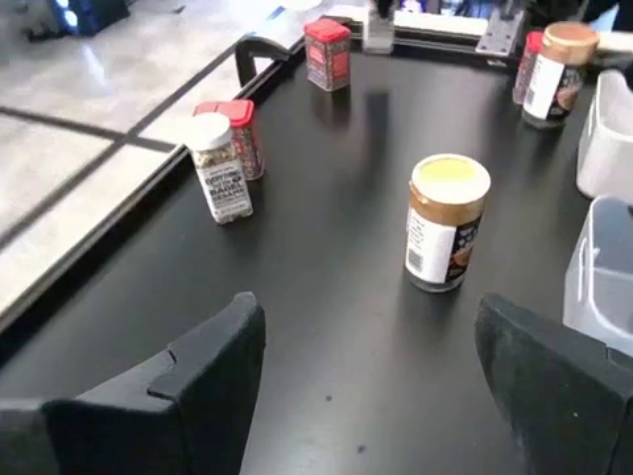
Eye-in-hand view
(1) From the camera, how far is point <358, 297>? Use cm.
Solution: 40.2 cm
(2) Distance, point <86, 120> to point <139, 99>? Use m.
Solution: 0.324 m
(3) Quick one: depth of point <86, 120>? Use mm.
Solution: 2484 mm
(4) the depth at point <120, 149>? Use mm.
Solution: 2238 mm
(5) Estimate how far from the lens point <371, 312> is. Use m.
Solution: 0.390 m
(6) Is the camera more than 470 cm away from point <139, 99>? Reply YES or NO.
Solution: NO
